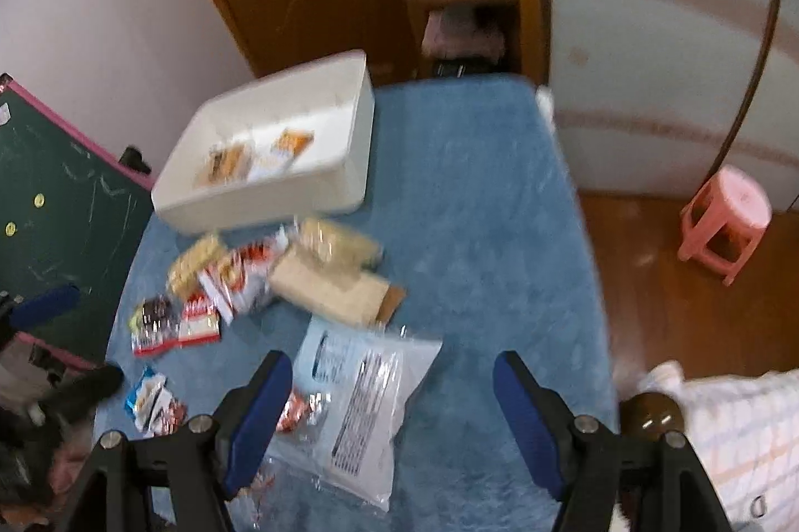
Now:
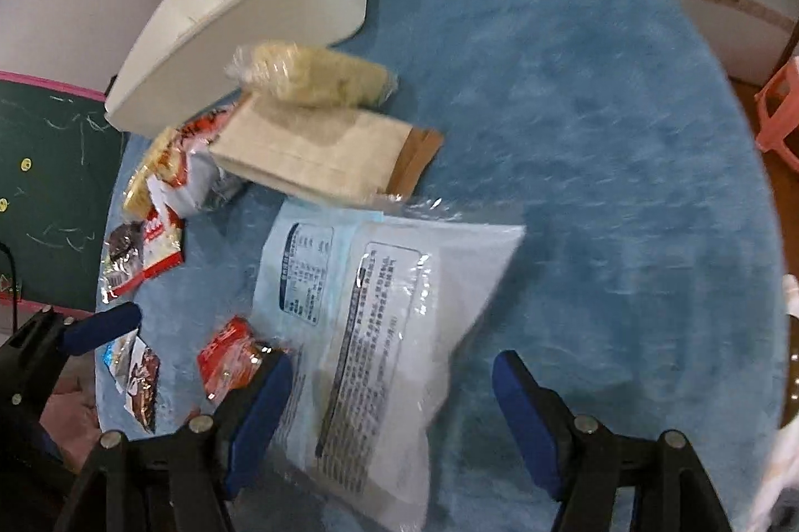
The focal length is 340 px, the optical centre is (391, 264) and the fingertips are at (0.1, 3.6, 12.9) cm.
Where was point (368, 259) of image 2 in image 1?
[369, 354]
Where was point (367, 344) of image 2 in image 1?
[366, 395]
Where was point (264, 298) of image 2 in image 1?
[301, 369]
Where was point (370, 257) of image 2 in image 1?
[370, 353]
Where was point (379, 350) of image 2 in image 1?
[372, 398]
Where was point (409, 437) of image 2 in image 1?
[385, 439]
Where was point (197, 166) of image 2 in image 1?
[252, 281]
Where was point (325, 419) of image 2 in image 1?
[339, 434]
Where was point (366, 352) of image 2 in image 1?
[365, 399]
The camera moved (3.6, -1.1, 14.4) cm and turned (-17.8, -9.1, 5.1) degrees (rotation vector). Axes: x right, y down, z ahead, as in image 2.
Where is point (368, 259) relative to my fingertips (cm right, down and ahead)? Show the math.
Same point in image 1: (369, 354)
Lens distortion: small
With the camera's turn undone = (369, 354) rotated by (17.8, 9.1, -5.1) degrees = (427, 246)
Shift in x = 427 - 368 = 59 px
Pixels from centre = 427 - 391 = 36 px
Depth = (focal length * move right - pixels from centre * move ahead) / shift = (340 * 3.6 - 36 * 14.4) / 59 = (1224 - 518.4) / 59 = 705.6 / 59 = 12.0 cm
Right of the camera = (x - centre x) * depth / focal length = (368 - 391) * 12.0 / 340 = -0.8 cm
Down from the camera = (y - centre y) * depth / focal length = (259 - 264) * 12.0 / 340 = -0.2 cm
From the fingertips = (right, down, depth) - fingertips = (-0.8, -0.2, 12.0) - (0.1, 3.6, 12.9) = (-0.9, -3.8, -0.9) cm
Between the fingers? no
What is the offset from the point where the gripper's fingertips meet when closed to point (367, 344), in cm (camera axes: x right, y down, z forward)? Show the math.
Same point in image 1: (366, 395)
Lens distortion: too large to triangulate
Estimated depth ≈ 12.3 cm
Right of the camera = (x - centre x) * depth / focal length = (367 - 391) * 12.3 / 340 = -0.9 cm
Down from the camera = (y - centre y) * depth / focal length = (344 - 264) * 12.3 / 340 = 2.9 cm
From the fingertips = (right, down, depth) - fingertips = (-0.9, 2.9, 12.3) - (0.1, 3.6, 12.9) = (-1.0, -0.7, -0.6) cm
Between the fingers? yes
